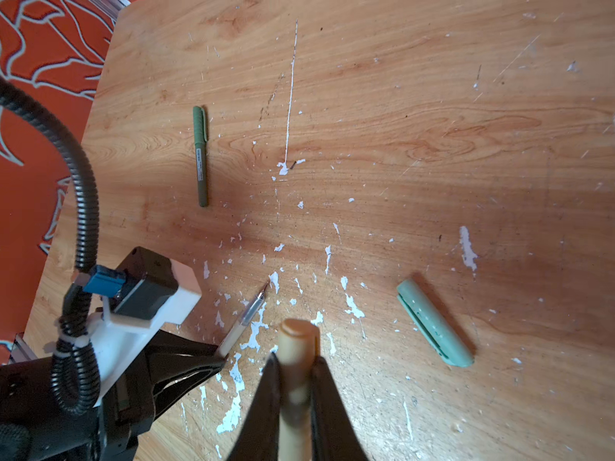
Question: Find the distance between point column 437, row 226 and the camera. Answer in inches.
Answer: about 7.6 inches

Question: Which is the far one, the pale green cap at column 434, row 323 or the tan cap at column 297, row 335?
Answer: the pale green cap

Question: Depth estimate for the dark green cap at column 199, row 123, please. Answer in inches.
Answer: about 13.2 inches

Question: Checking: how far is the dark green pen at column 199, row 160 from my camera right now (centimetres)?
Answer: about 32.0 centimetres

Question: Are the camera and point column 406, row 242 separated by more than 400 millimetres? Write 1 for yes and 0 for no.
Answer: 0

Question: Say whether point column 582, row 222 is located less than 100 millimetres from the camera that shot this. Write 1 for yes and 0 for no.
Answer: 0

